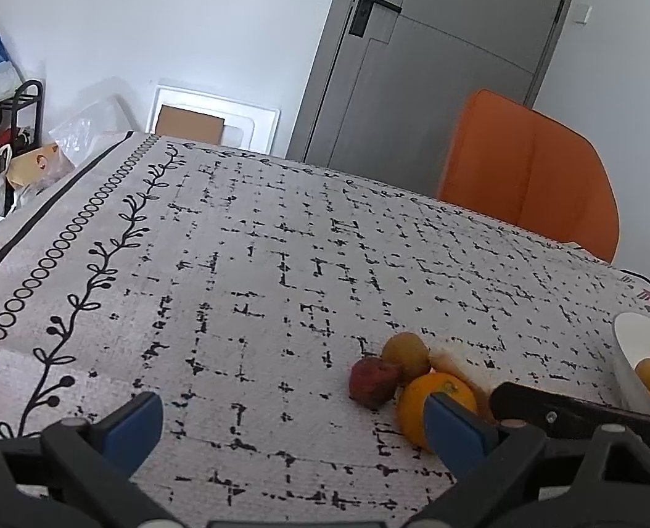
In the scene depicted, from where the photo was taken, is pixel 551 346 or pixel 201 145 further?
pixel 201 145

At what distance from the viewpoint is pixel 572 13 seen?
1.435 m

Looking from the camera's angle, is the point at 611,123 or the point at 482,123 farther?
the point at 611,123

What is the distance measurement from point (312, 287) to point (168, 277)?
0.088 meters

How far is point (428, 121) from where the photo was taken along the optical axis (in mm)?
1686

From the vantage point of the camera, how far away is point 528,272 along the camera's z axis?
1.440ft

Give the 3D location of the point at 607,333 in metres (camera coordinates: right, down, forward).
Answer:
(0.277, 0.063, 0.383)

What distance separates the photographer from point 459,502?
0.066 m

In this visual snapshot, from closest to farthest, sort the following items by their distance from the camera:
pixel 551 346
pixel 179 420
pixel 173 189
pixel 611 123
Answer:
pixel 179 420 → pixel 551 346 → pixel 173 189 → pixel 611 123

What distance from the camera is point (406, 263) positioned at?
36.0cm

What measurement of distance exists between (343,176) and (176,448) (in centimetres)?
39.2

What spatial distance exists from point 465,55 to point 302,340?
166.2 cm

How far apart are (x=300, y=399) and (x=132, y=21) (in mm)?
1658

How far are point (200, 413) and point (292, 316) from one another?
0.284ft

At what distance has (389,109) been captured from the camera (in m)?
1.655

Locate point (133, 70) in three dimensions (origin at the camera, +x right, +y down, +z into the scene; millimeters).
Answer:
(-693, -727, 1483)

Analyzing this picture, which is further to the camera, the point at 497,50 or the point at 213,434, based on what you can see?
the point at 497,50

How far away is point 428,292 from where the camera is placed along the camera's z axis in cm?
32.7

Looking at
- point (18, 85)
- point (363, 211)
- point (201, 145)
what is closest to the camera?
point (363, 211)

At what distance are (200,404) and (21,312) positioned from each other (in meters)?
0.102

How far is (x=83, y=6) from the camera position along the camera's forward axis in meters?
1.324

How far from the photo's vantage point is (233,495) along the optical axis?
0.499ft

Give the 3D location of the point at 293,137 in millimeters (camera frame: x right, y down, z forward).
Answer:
(-115, -477, 1678)
